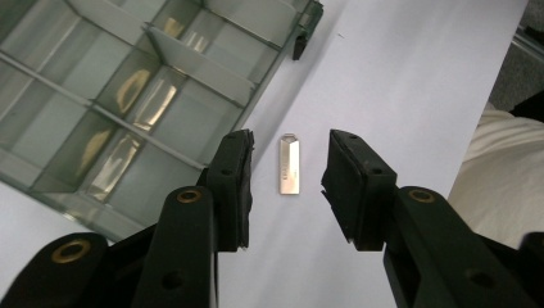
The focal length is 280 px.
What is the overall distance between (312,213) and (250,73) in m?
0.102

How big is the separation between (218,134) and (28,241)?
0.407 feet

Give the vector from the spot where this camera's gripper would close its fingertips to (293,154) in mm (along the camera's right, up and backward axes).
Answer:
(4, 2, -72)

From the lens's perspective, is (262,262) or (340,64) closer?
(262,262)

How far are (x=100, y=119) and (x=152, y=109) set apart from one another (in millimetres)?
34

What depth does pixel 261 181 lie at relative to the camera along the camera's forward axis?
179 millimetres

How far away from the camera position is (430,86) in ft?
0.675

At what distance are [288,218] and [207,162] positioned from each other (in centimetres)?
6.3

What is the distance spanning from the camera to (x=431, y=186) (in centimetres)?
19.4

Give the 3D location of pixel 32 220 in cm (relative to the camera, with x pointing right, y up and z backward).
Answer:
(-13.8, -3.8, -16.0)

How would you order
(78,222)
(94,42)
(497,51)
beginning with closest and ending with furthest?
1. (78,222)
2. (94,42)
3. (497,51)

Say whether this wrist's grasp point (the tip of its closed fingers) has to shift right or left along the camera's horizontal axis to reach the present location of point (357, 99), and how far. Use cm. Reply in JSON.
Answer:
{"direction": "right", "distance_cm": 5.0}

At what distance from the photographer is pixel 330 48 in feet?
0.654

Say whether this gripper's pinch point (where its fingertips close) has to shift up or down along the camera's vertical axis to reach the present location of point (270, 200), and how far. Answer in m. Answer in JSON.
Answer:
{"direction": "down", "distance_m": 0.028}

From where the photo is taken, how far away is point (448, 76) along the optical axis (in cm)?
20.9

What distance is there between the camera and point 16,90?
167 mm

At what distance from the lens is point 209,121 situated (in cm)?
18.1

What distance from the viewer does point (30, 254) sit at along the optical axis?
0.157 m

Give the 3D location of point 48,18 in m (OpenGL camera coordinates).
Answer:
(-0.141, 0.086, -0.174)

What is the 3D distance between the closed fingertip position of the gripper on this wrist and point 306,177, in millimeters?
74

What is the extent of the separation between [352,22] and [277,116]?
92 mm

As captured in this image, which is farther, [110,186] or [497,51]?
[497,51]

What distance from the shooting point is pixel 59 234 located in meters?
0.160

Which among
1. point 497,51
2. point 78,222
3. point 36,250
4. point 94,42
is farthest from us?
point 497,51

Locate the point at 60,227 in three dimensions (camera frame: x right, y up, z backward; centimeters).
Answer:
(-12.3, -4.3, -16.1)

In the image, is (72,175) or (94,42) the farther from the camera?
(94,42)

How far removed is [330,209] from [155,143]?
0.379 feet
